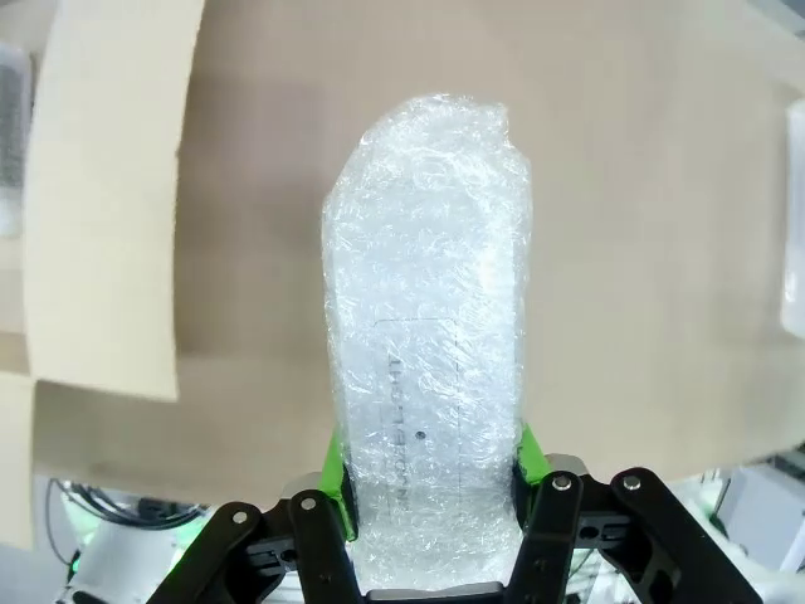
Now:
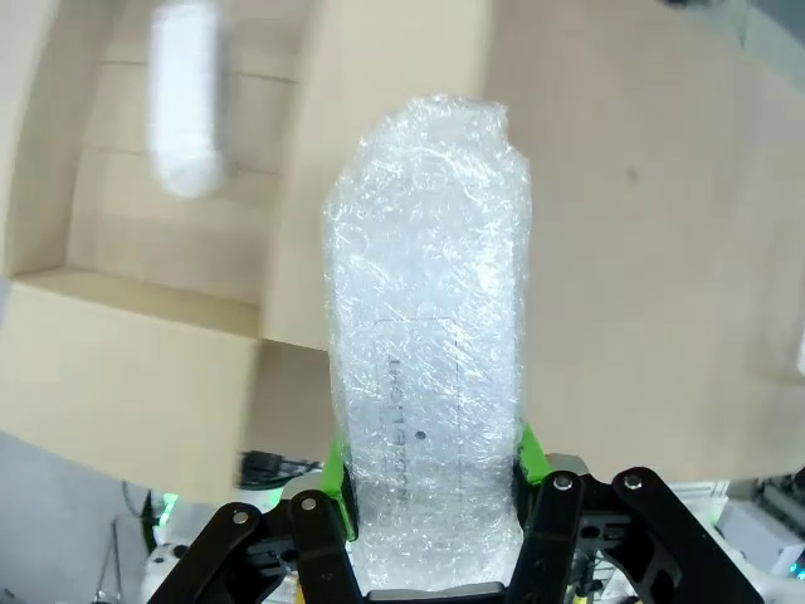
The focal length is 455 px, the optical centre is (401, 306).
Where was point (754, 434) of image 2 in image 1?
[735, 413]
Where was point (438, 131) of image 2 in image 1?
moved
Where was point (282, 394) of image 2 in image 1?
[119, 431]
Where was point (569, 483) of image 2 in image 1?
on the gripper
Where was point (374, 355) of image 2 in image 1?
moved
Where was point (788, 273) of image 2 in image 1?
[748, 205]
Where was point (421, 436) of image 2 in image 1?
moved
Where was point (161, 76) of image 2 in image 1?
out of view
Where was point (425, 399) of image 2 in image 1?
moved
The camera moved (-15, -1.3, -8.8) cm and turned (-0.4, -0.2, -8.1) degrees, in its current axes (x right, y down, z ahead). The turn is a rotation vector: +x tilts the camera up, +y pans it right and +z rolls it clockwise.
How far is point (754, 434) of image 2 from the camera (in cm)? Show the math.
In image 1: (735, 413)
Lens distortion: too large to triangulate
Depth by eye: about 52.0 cm
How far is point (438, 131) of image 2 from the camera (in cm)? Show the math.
In image 1: it moved, so can't triangulate
Depth by eye: about 10.6 cm
